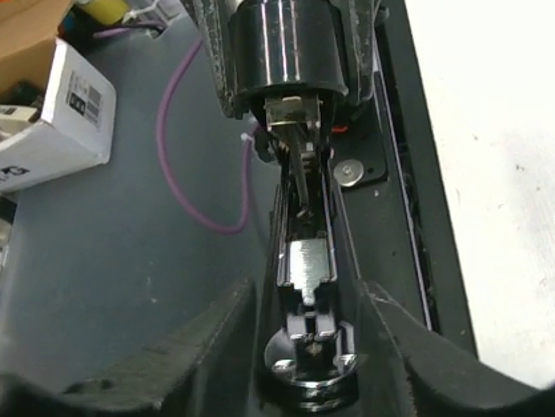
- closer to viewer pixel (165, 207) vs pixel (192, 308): Pixel (192, 308).
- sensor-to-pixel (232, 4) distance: 0.133 metres.
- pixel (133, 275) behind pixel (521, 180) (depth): 0.144 metres.
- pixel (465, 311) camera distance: 0.404 metres.
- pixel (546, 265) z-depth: 0.388 metres.
